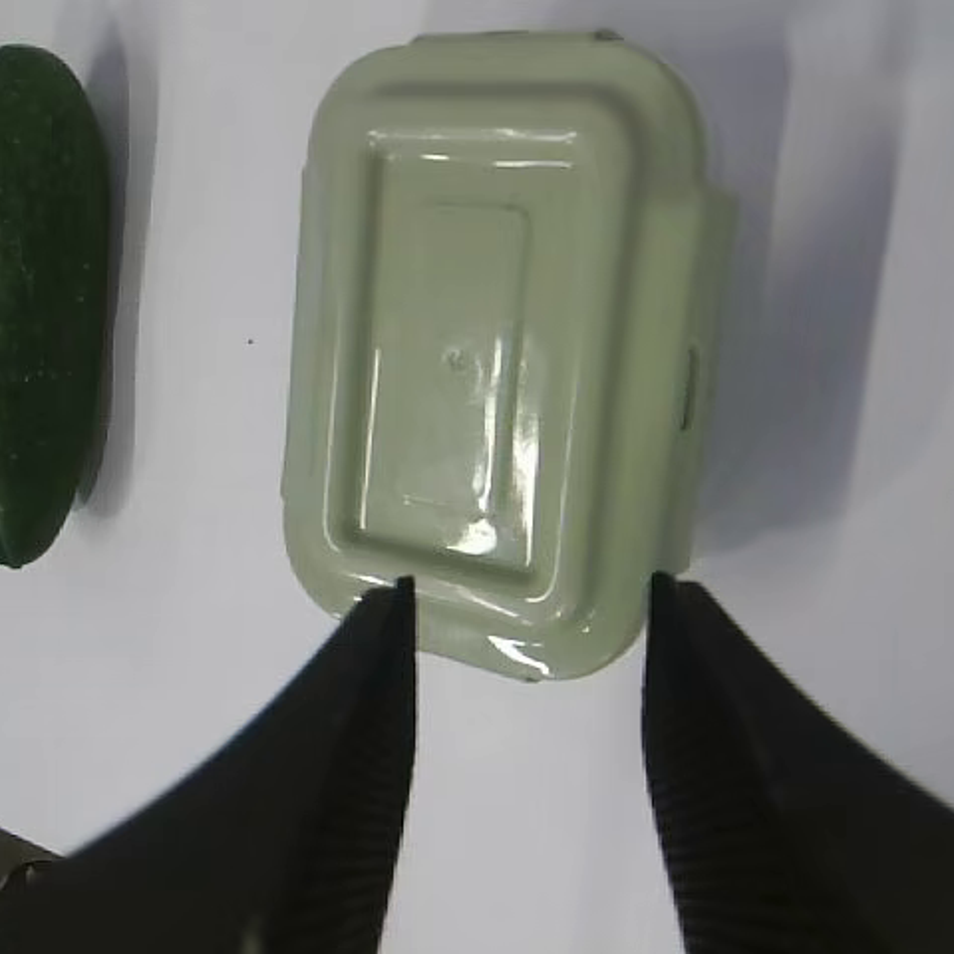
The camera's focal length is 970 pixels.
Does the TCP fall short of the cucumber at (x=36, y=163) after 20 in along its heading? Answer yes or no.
no
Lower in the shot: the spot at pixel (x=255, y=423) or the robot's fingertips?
In the shot, the robot's fingertips appear lower than the spot at pixel (x=255, y=423).
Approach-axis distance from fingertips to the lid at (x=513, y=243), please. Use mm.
About 110 mm along the axis.
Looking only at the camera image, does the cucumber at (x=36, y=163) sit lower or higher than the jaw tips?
In the camera image, the cucumber at (x=36, y=163) appears higher than the jaw tips.
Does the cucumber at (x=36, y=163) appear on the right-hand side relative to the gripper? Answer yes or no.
no
